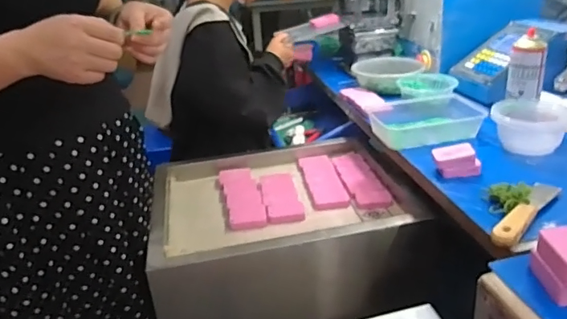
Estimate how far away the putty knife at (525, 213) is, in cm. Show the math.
Edge pixels: (552, 186), (496, 245)
Actual size across the line of sight ~ 11.6 cm
Size in pixels = sqrt((552 - 496)**2 + (245 - 186)**2) = 81 px
Focal length ~ 480 px
Distance from the camera = focal length * actual size / size in pixels = 480 * 11.6 / 81 = 68.7 cm
